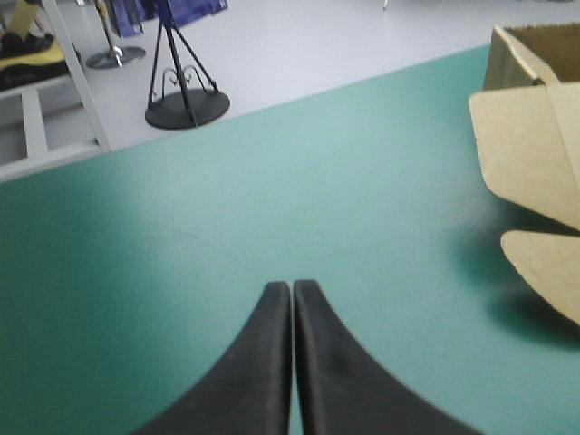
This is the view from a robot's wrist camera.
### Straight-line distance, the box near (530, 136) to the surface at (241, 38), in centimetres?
361.2 centimetres

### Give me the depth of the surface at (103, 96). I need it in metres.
3.154 metres

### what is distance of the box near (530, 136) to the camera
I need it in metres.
0.438 metres

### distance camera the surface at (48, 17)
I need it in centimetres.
181.0 centimetres

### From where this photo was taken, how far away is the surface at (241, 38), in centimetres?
376.8 centimetres

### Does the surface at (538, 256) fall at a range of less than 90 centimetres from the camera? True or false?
true

